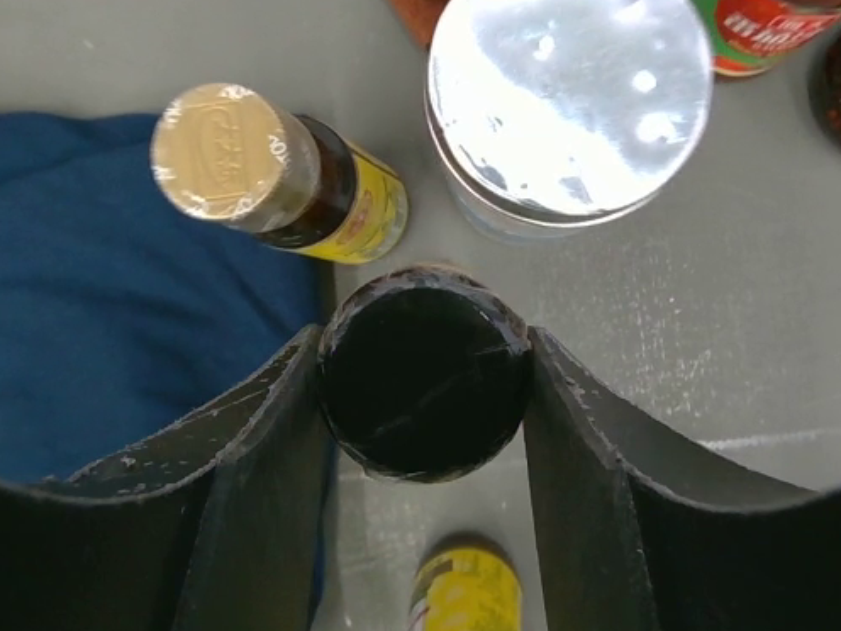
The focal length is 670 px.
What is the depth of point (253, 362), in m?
0.256
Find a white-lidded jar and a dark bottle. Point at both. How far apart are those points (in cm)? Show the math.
White-lidded jar: pixel (568, 78), depth ≈ 13.0 cm
Dark bottle: pixel (424, 424), depth ≈ 12.2 cm
Difference across the image ≈ 7.2 cm
Depth difference = 13.0 - 12.2 = 0.8 cm
Straight-line distance = √(difference across the image² + depth difference²) = √(7.2² + 0.8²) = 7.2 cm
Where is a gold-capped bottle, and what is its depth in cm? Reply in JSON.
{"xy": [224, 153], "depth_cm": 13.2}
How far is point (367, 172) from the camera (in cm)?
19.4
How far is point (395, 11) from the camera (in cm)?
28.5
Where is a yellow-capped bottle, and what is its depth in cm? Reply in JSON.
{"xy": [467, 603], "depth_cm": 22.1}
